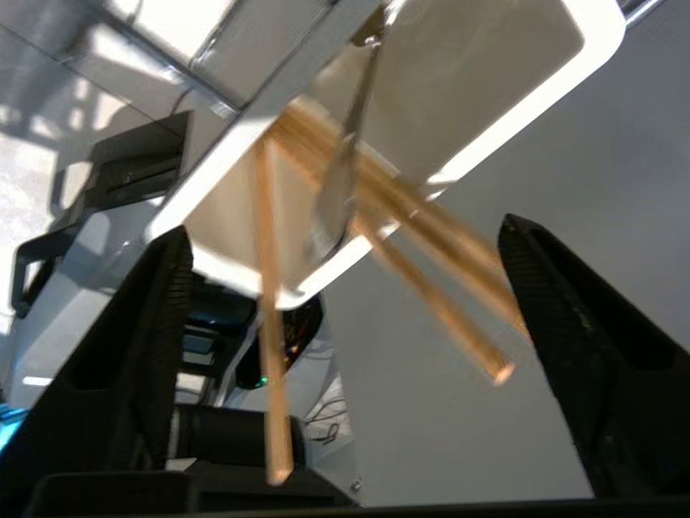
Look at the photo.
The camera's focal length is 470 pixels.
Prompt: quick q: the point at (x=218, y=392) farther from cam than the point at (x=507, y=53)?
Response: Yes

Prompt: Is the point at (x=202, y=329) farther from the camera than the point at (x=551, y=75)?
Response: Yes

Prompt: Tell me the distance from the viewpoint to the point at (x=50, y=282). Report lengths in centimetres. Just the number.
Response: 62.6

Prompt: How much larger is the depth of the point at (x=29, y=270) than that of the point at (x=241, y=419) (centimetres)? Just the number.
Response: 8.4

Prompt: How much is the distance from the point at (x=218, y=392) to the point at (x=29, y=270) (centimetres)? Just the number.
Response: 37.0

